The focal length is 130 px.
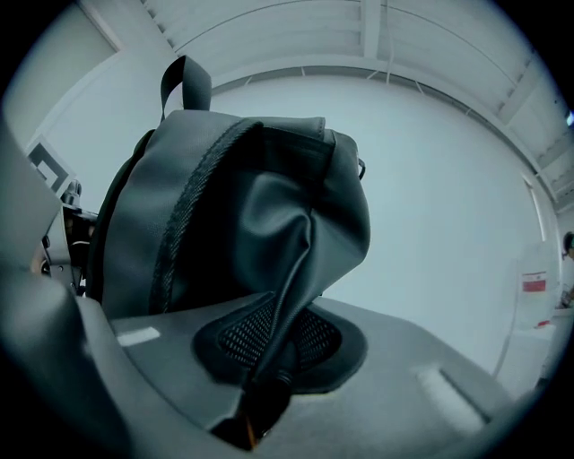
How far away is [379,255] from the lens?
15.17 inches

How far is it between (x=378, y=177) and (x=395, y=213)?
16.0cm

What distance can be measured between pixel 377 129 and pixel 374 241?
57.1 centimetres

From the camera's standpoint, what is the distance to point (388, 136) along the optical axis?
1.606ft

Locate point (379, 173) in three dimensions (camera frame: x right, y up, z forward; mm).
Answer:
(375, 222, 460)

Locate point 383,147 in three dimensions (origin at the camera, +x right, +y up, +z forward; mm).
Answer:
(440, 369, 483)

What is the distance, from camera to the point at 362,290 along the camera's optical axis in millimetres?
367

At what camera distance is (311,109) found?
619 mm

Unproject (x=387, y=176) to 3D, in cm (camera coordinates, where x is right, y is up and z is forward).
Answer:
(40.3, 21.1, 45.1)

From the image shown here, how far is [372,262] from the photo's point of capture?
1.258 ft

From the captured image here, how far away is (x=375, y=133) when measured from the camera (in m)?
0.507

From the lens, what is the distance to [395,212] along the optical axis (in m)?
0.414

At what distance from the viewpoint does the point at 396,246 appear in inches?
15.12

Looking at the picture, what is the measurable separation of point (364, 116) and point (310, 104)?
32.3 centimetres

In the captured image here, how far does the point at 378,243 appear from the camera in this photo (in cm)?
39.6

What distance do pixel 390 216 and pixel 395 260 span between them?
15.5 centimetres

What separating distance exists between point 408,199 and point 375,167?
185 mm
